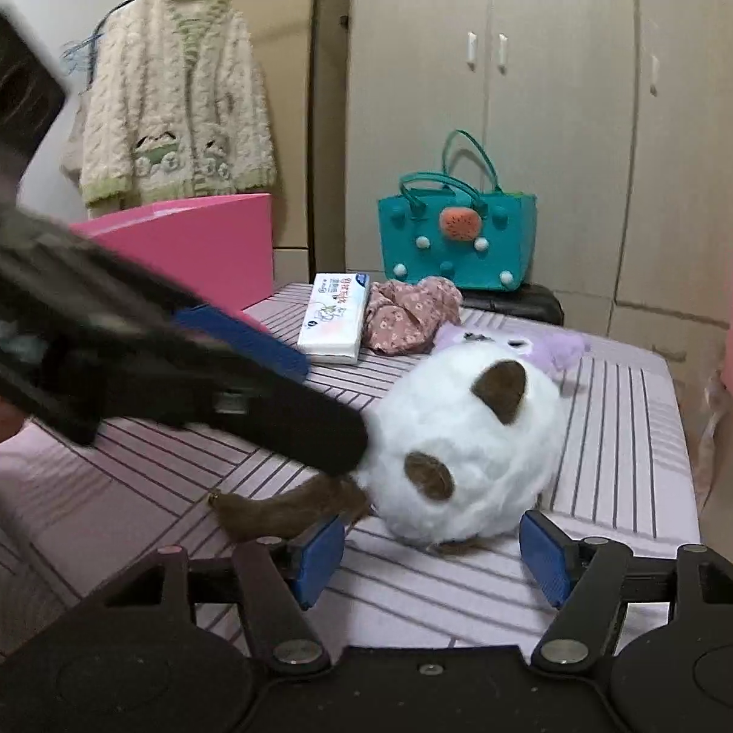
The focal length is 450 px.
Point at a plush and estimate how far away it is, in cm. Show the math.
Pixel: (552, 351)
Endpoints: (435, 336), (582, 356)
Span in the image = √((582 − 435)² + (356 − 336)²) = 148 px
Real span ≈ 9.1 cm
Distance = focal length × real span / span in the image = 450 × 9.1 / 148 = 27.7 cm
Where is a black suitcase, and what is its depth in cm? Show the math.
Pixel: (532, 301)
Endpoints: (473, 290), (561, 307)
Span in the image = √((561 − 473)² + (307 − 290)²) = 90 px
Real span ≈ 18.3 cm
Distance = focal length × real span / span in the image = 450 × 18.3 / 90 = 91.5 cm
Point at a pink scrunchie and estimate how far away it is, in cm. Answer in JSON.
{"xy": [404, 315], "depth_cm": 32.2}
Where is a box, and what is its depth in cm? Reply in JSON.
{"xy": [331, 334], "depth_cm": 29.1}
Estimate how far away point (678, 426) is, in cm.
25.5
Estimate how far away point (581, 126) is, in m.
0.808
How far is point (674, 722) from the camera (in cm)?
4.0
